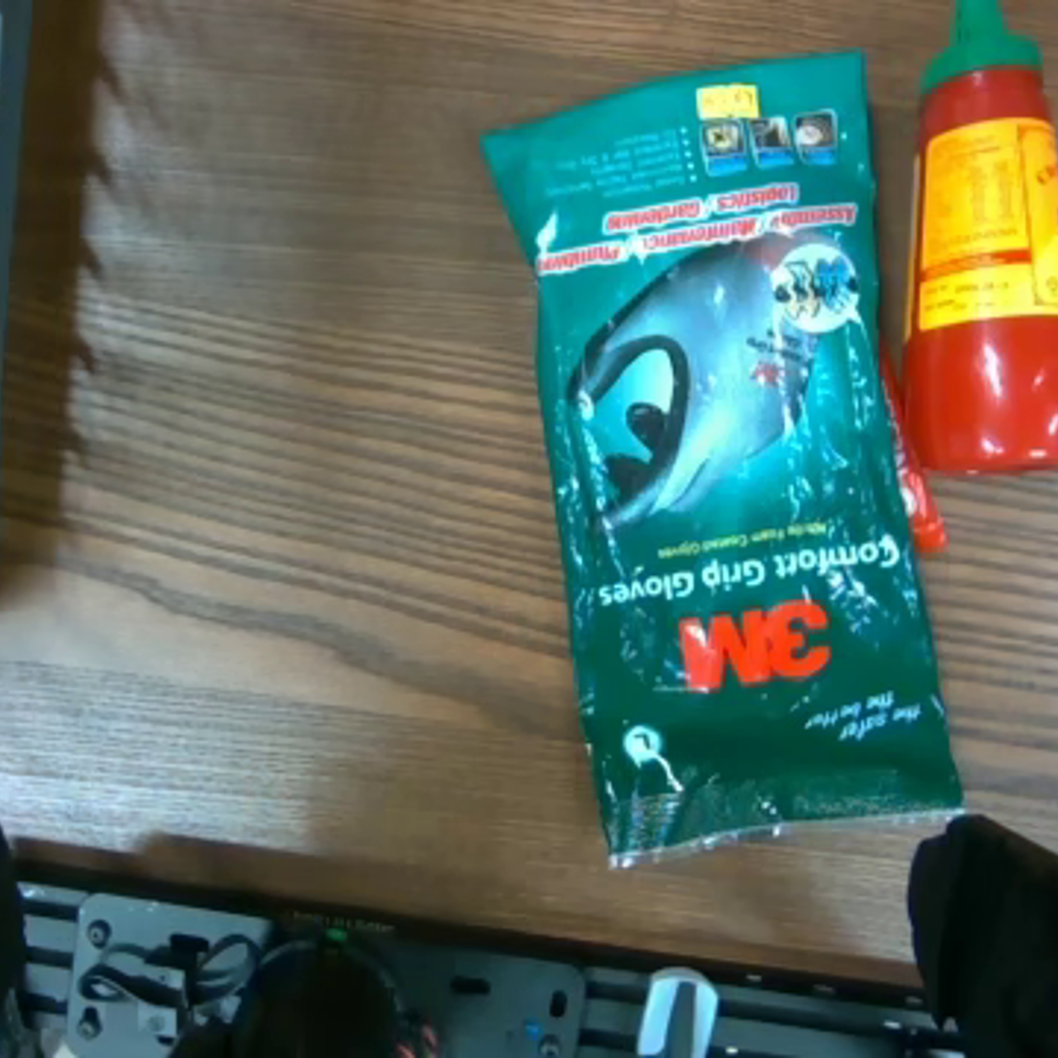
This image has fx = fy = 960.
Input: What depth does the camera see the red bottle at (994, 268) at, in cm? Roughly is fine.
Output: around 32cm
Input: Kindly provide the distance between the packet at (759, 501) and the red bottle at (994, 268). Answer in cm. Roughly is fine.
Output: around 11cm
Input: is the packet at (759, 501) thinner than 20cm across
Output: yep
